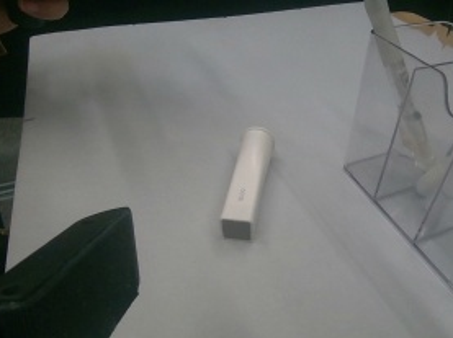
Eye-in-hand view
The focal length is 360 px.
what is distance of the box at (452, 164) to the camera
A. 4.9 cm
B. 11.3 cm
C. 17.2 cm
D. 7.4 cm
C
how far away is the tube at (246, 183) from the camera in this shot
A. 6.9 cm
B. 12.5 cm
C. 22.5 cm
C
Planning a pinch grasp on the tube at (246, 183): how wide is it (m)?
0.021 m
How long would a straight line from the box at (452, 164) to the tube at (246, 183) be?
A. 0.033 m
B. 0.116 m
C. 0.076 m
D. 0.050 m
B
